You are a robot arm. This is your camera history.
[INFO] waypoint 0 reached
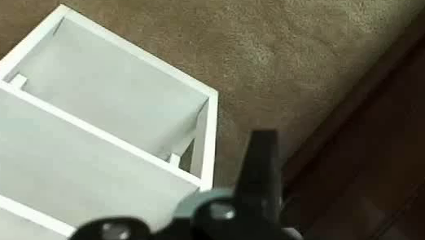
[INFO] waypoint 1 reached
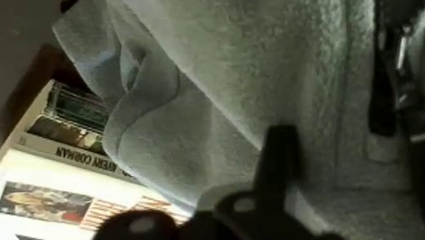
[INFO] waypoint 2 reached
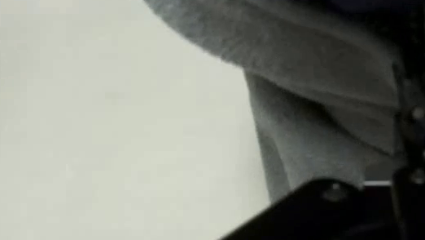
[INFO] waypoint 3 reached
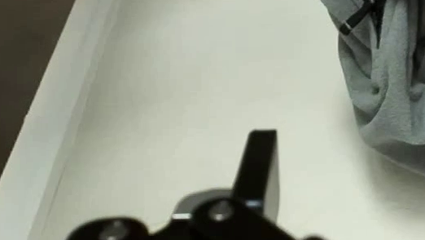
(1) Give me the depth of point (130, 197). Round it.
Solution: about 66 cm
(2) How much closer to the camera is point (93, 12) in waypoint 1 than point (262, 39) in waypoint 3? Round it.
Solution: 38 cm
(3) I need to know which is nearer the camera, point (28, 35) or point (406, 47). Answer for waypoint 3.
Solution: point (406, 47)
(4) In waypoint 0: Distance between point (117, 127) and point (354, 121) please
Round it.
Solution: about 45 cm
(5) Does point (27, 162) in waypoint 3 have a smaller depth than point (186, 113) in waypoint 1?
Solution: no
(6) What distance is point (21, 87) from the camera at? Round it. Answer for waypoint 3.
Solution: about 213 cm
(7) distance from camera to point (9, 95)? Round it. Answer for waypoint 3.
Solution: about 215 cm
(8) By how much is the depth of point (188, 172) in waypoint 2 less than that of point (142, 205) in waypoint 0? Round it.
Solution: 57 cm
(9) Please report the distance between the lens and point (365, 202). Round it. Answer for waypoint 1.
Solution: about 14 cm
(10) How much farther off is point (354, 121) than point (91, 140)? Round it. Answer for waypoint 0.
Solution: about 24 cm
